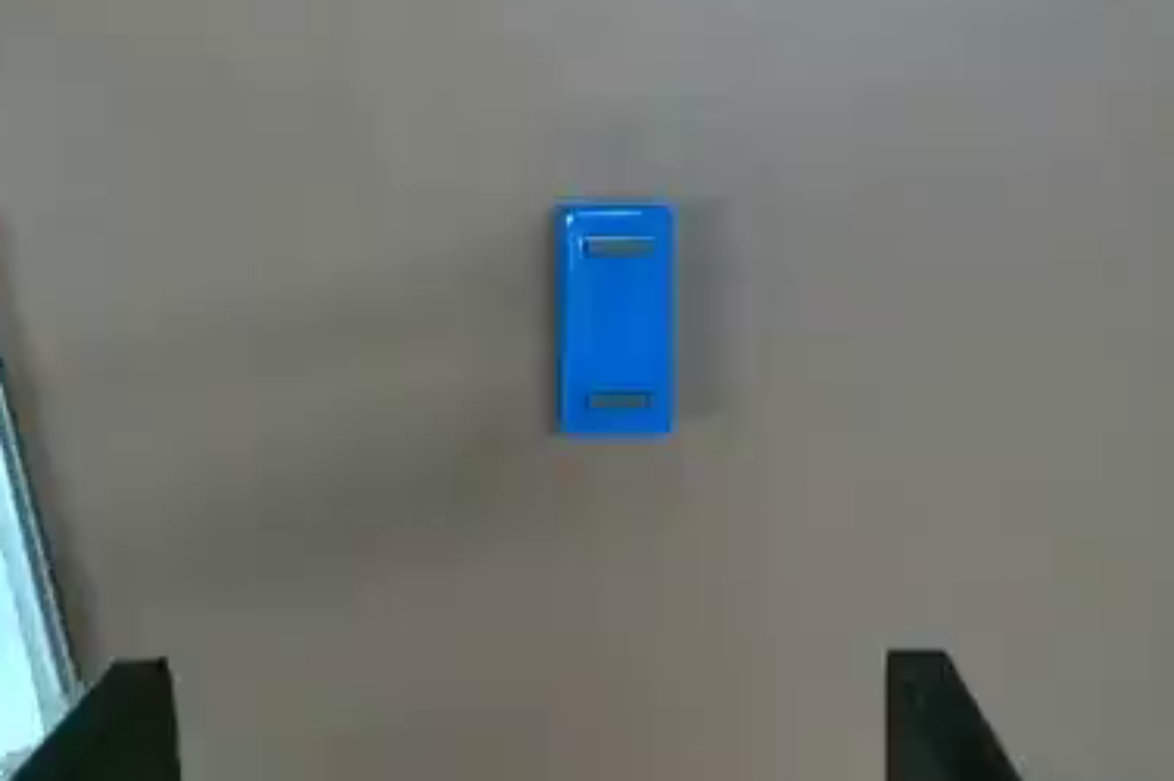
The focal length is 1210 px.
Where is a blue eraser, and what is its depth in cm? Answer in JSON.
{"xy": [615, 247], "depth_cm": 55.1}
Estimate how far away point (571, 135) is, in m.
0.579
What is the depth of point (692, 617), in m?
0.605
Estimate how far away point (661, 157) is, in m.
0.580
